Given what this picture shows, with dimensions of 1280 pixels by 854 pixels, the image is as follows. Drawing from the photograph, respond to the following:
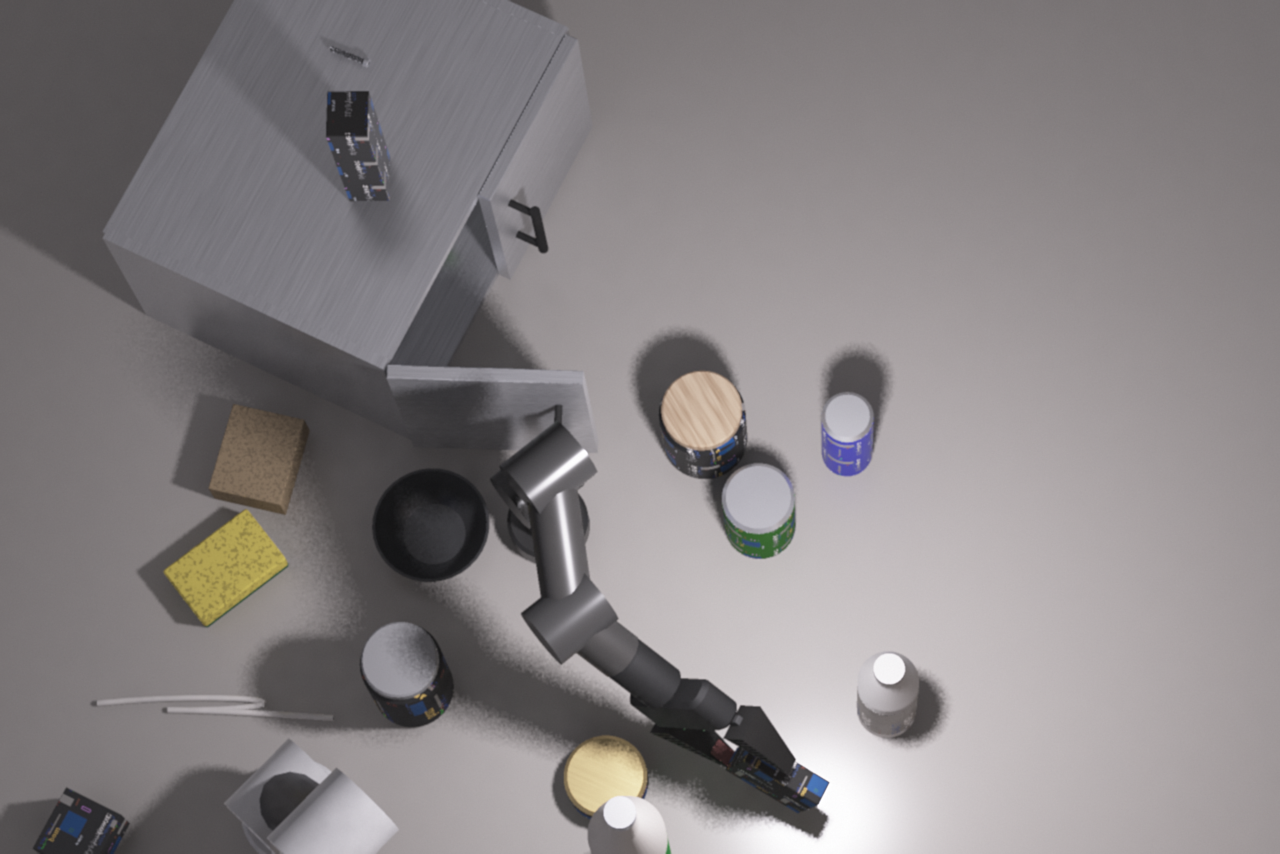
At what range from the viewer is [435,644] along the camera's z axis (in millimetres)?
3571

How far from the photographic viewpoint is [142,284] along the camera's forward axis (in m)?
3.688

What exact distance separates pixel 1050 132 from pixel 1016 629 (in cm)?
55.1

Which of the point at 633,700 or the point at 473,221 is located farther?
the point at 473,221

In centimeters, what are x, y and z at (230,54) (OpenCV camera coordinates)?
(-41.8, -38.0, 363.5)

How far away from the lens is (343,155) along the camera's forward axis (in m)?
3.459

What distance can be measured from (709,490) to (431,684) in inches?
14.92

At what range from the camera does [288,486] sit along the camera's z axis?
3.722 metres

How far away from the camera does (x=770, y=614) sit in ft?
12.086

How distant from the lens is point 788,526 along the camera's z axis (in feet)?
11.915

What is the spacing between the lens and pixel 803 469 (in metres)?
3.728

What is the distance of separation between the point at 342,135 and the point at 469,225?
0.420m

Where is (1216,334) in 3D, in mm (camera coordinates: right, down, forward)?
(607, -97, 3748)

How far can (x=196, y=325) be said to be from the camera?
3.744 meters

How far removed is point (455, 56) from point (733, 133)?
0.368 m

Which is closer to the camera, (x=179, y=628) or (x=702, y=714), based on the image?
(x=702, y=714)

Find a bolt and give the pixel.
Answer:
[351, 56]
